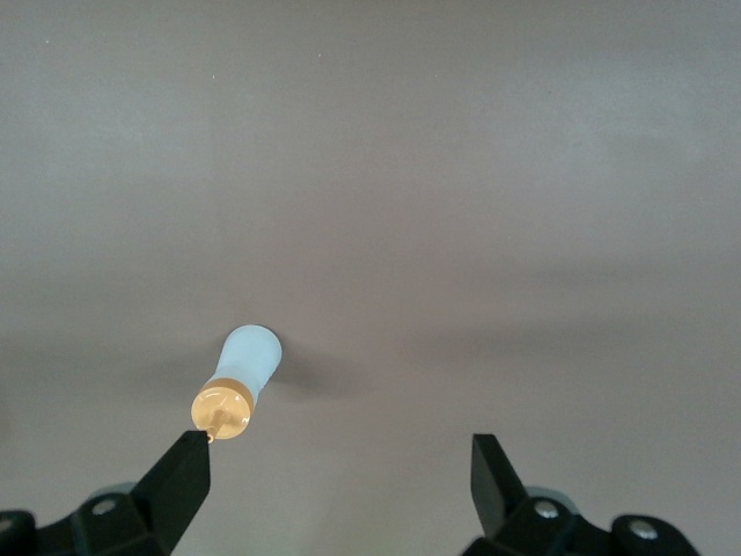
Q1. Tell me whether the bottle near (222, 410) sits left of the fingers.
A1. Yes

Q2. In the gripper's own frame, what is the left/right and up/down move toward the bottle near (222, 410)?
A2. Left: 122 mm / down: 85 mm

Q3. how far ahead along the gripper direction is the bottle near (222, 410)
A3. 231 mm

